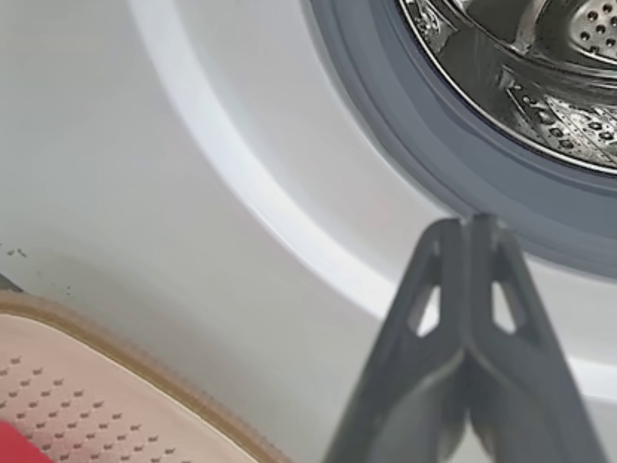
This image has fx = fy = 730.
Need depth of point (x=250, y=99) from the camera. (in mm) 401 mm from the camera.
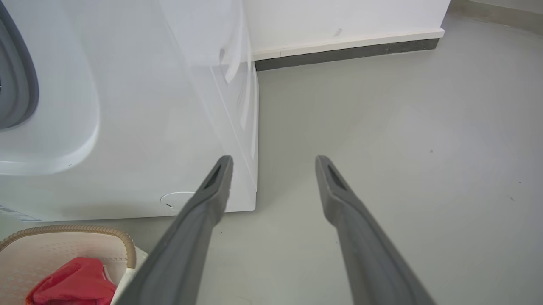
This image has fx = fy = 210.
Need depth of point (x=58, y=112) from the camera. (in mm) 246 mm from the camera.
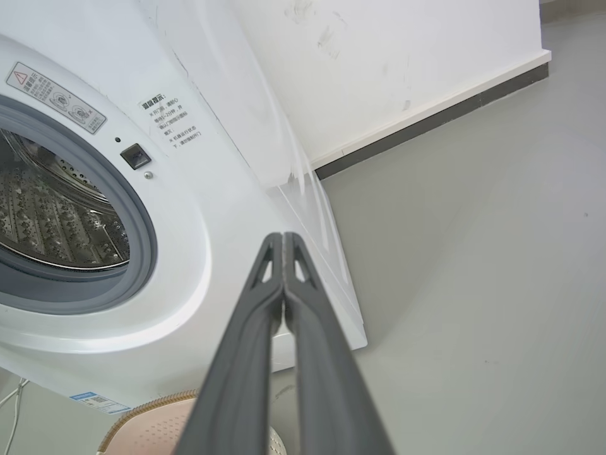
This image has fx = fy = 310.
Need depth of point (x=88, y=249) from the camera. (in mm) 679 mm from the camera.
